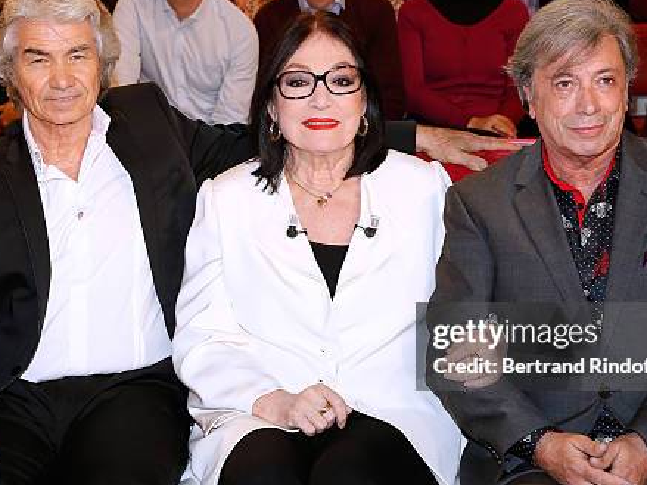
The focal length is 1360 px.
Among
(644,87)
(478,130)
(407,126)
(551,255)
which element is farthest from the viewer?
(644,87)

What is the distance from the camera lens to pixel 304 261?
2.70 metres

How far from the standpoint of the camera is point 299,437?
2.58 meters

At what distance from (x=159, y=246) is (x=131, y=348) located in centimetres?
21

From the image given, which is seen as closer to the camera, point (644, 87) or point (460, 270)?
point (460, 270)

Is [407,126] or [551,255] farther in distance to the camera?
[407,126]

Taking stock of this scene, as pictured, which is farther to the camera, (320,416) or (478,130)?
(478,130)

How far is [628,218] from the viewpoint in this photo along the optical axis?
2.51 m

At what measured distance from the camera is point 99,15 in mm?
2908

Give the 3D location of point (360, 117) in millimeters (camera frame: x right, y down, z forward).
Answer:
(76, -260, 2815)

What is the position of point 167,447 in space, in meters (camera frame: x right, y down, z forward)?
(-0.30, 0.39, 2.60)

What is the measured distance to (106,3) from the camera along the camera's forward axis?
555 centimetres

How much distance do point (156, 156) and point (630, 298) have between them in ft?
3.37

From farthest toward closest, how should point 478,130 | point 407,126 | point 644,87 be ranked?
point 644,87 → point 478,130 → point 407,126

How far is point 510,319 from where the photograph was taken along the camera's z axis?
8.49 feet

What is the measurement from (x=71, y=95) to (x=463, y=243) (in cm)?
87

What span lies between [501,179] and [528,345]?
1.07ft

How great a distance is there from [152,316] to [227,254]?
0.69 feet

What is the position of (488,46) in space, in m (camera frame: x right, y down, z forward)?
(0.60, -0.71, 4.93)

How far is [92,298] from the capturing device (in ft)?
8.98

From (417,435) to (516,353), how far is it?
246 millimetres

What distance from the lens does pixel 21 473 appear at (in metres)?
2.55

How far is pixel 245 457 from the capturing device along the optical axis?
8.02ft
